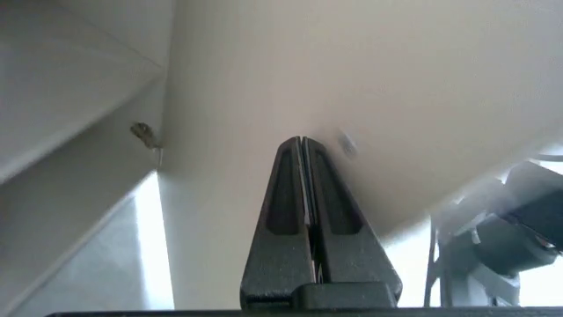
pixel (153, 304) depth from viewpoint:
0.634 metres
pixel (23, 235) to pixel (159, 232) straight line:
0.273 metres
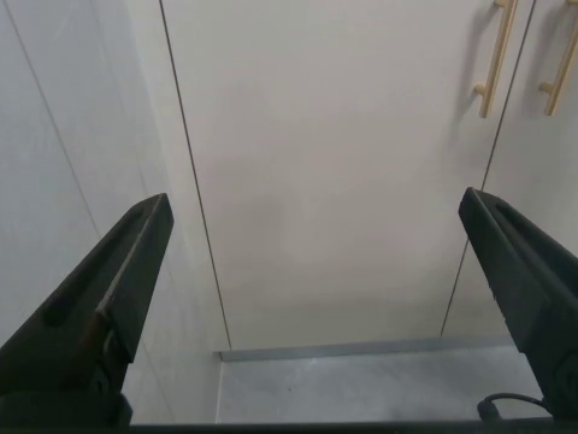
pixel (503, 28) depth from viewpoint:
0.406 metres
pixel (399, 101) to pixel (359, 322) straight line:
0.412 metres
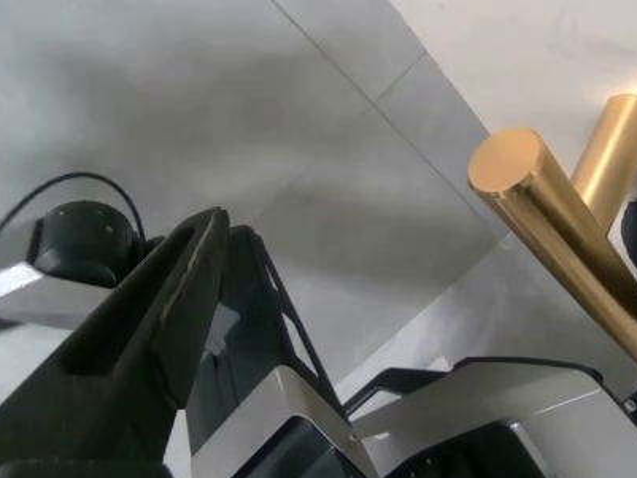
pixel (111, 84) depth from viewpoint:
0.583 metres
pixel (337, 158) to pixel (199, 99) straight line:
0.190 metres
